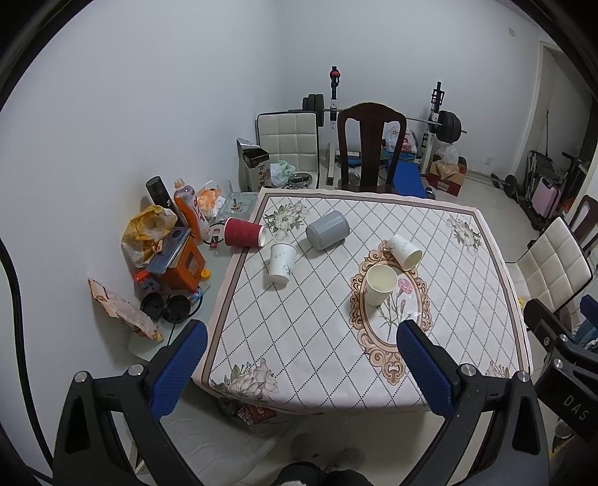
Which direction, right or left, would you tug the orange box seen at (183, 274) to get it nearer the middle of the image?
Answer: right
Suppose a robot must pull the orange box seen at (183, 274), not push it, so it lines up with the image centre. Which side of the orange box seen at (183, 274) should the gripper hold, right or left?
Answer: right
